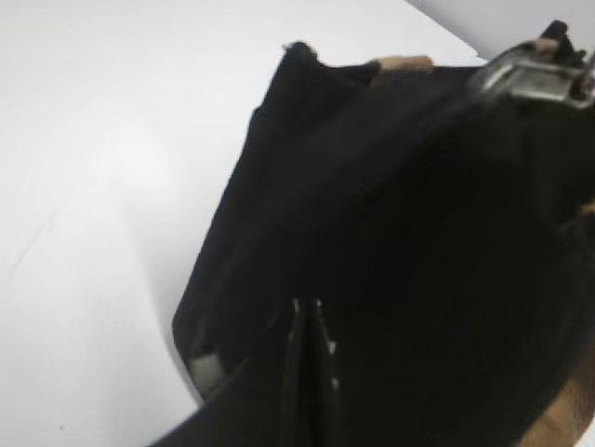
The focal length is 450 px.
<question>Please determine whether pixel (273, 344) is closer to the camera than pixel (384, 72).
A) No
B) Yes</question>
<answer>B)</answer>
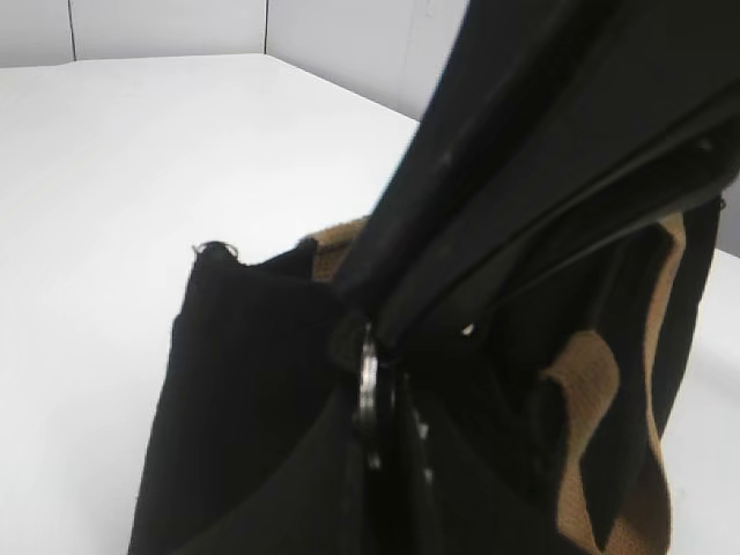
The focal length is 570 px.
<question>Please determine whether pixel (475, 509) is closer to the camera than the zipper seen at (369, 383).
A) No
B) Yes</question>
<answer>B)</answer>
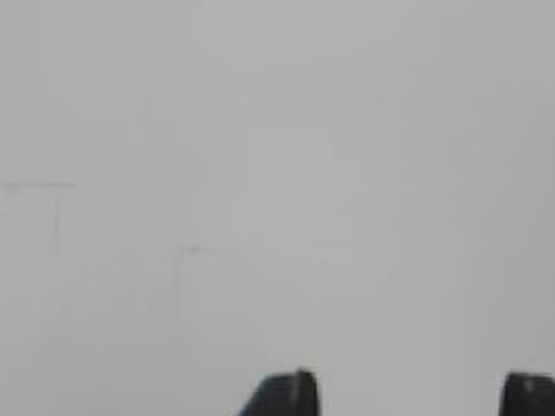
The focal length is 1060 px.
<question>Please determine whether pixel (460, 388) is closer to the camera than pixel (155, 5).
A) Yes
B) No</question>
<answer>A)</answer>
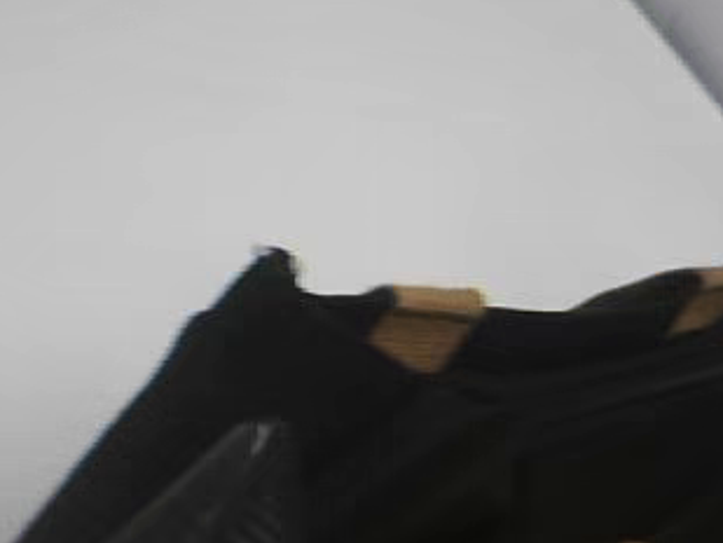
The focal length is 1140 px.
<question>Please determine whether pixel (497, 286) is closer to the camera than pixel (155, 523).
A) No
B) Yes</question>
<answer>A)</answer>
